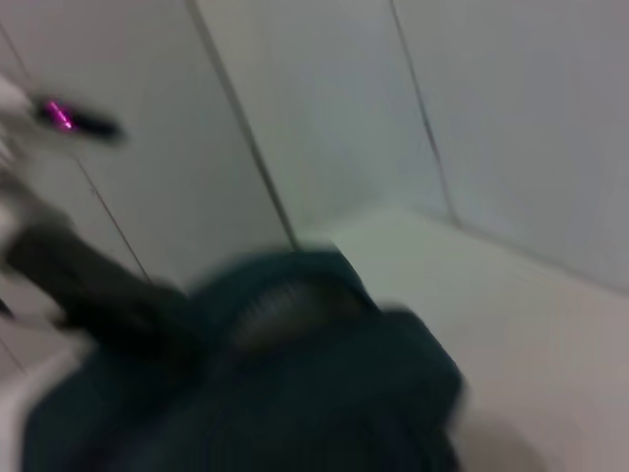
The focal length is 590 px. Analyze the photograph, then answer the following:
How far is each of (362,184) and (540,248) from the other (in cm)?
36.2

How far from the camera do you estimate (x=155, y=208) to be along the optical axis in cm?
139.7

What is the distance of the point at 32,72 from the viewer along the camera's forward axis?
3.929ft

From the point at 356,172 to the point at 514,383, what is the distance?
48.8cm

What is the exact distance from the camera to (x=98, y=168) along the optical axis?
1320mm

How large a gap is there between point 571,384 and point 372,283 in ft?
0.823

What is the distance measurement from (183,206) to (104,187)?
0.177 metres

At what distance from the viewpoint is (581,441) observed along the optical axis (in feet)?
1.283

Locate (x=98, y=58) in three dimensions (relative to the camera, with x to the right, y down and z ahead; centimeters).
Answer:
(-45.1, -36.4, 122.0)

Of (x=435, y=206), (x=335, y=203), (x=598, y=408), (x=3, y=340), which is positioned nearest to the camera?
(x=598, y=408)

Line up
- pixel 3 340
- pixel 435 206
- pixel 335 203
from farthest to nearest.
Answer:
pixel 3 340
pixel 335 203
pixel 435 206

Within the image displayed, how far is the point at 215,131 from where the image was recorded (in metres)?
1.350

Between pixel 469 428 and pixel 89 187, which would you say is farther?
pixel 89 187

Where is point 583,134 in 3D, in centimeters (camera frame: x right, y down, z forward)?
(18.9, -7.5, 43.3)

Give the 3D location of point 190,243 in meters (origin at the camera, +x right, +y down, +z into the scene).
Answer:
(-0.321, 0.014, 1.458)

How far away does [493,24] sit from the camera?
1.490ft

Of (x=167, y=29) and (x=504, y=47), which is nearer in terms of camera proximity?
(x=504, y=47)

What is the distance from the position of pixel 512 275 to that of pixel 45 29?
3.394 feet

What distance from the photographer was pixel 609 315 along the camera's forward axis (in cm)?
48.3

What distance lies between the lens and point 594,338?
46.9 cm

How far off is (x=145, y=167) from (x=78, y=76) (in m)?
0.233

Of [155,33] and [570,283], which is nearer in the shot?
[570,283]

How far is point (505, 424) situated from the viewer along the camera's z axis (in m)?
0.427
